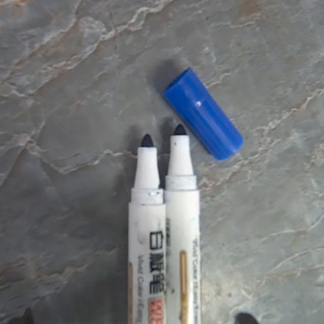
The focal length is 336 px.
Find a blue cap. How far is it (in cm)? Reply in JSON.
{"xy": [204, 114], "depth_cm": 12.4}
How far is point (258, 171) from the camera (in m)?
0.14
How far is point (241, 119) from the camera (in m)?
0.14
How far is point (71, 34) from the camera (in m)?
0.13
